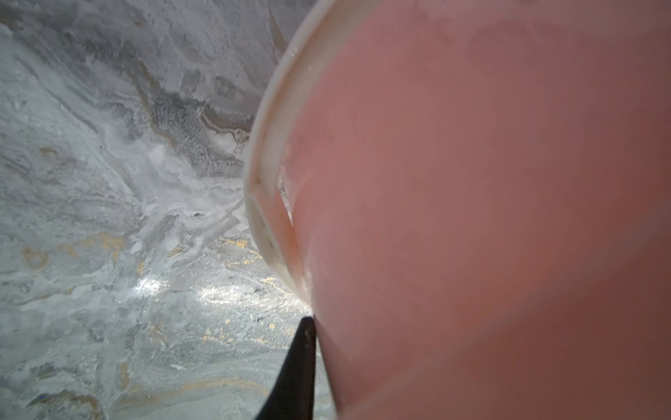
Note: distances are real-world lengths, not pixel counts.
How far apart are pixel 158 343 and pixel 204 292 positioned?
53mm

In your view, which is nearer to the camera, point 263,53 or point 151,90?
point 151,90

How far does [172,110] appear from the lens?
183mm

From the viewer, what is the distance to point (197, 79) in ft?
0.61

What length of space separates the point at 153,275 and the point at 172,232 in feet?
0.12

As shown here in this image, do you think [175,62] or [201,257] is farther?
[201,257]

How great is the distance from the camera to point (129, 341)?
19.5 centimetres

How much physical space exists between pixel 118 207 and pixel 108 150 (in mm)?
40

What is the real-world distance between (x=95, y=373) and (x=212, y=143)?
19.7 cm

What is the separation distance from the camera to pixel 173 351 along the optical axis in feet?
0.68

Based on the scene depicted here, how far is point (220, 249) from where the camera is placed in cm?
21.1

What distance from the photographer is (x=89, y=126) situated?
167 millimetres

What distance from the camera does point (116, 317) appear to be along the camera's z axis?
0.620ft

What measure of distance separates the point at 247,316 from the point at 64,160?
7.11 inches

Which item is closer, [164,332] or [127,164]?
[127,164]

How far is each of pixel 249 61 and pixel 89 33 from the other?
104 mm

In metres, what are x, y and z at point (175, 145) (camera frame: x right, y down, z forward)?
(-0.124, -0.040, 0.188)

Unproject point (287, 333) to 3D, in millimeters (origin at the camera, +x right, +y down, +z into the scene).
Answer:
(-45, 131, 246)

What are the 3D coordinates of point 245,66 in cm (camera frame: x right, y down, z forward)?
(-7.1, -10.4, 19.6)

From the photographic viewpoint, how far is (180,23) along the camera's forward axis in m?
0.18

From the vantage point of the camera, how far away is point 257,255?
22.3cm
